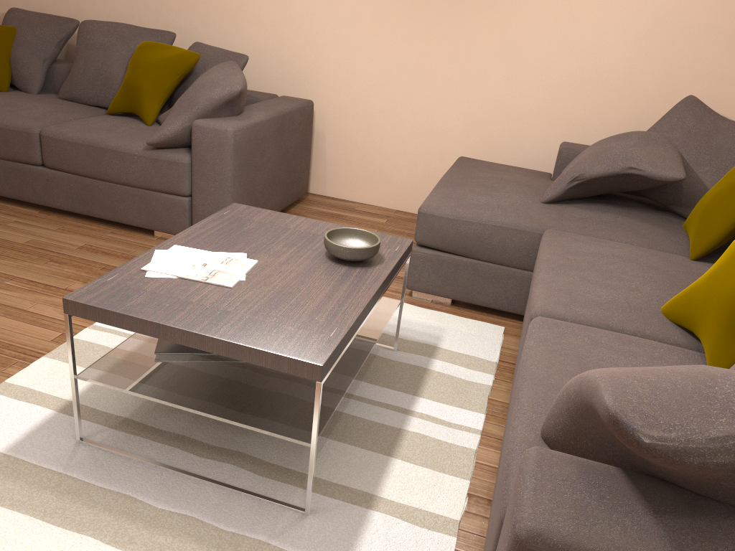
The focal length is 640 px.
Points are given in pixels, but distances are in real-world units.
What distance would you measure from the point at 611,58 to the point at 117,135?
313cm

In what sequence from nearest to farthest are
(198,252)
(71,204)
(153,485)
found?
(153,485)
(198,252)
(71,204)

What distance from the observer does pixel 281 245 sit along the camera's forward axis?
8.27 feet

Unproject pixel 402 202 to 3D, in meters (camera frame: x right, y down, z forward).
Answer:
(0.27, -0.56, 4.86)

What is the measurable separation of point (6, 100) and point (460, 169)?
3059mm

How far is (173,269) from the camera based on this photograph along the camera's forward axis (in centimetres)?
220

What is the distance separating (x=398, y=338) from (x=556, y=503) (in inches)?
72.9

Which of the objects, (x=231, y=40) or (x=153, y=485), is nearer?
(x=153, y=485)

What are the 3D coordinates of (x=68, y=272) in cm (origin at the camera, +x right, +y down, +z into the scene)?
(-157, -1, 334)

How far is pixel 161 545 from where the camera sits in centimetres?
183

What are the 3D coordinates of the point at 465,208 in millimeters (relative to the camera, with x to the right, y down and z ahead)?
(505, -346, 3281)

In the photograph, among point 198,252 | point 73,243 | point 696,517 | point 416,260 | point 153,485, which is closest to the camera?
point 696,517

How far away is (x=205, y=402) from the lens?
202cm

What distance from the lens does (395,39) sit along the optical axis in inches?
175

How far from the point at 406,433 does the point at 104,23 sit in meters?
3.77

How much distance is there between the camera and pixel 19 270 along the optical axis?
3308 millimetres

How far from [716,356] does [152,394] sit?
174 centimetres

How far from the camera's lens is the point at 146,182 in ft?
12.2

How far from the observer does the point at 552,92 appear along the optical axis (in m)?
4.27

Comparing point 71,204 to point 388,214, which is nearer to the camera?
point 71,204

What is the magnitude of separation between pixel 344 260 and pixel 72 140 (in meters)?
2.25

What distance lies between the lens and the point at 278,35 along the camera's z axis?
4667 millimetres

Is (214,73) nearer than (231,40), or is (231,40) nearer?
(214,73)
